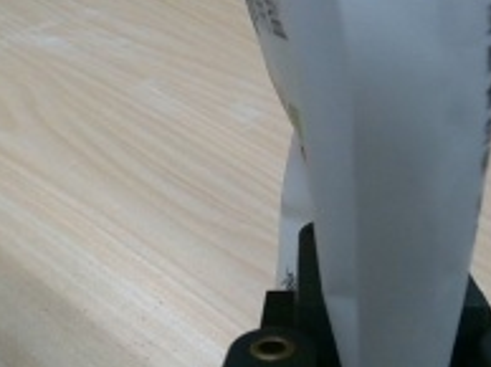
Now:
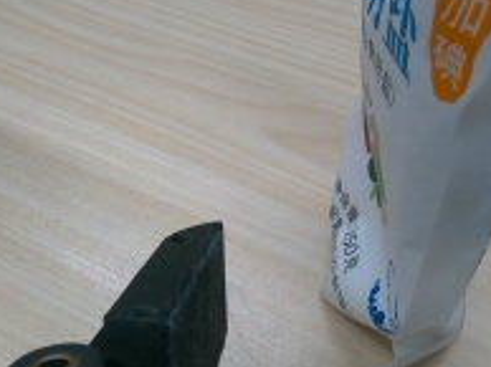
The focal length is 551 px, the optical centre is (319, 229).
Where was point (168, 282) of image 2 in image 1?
on the gripper
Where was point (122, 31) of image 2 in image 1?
[203, 193]
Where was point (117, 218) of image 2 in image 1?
out of view
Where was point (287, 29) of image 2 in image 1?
hidden
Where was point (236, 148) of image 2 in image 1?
hidden
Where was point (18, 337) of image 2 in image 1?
out of view
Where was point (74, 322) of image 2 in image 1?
out of view
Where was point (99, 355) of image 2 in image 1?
on the gripper
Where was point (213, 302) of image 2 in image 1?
on the gripper
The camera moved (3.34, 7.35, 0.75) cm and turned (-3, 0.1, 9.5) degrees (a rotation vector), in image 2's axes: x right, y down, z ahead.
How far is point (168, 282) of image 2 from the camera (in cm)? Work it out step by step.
Same point in image 1: it moves with the camera, so can't triangulate
Depth ≈ 7.8 cm
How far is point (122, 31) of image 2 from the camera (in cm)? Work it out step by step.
Same point in image 1: (203, 193)
Lens distortion: small
Without the rotation = (203, 193) rotated by (3, -0.1, -9.5) degrees = (195, 184)
Shift in y = 184 − 31 = 153 px
Pixels from centre = 184 − 229 = -45 px
Depth = (focal length × move down − pixels from centre × move ahead) ÷ shift = (551 × 7.35 − (-45) × 0.75) ÷ 153 = (4049.85 − (-33.75)) ÷ 153 = 4083.6 ÷ 153 = 26.7 cm
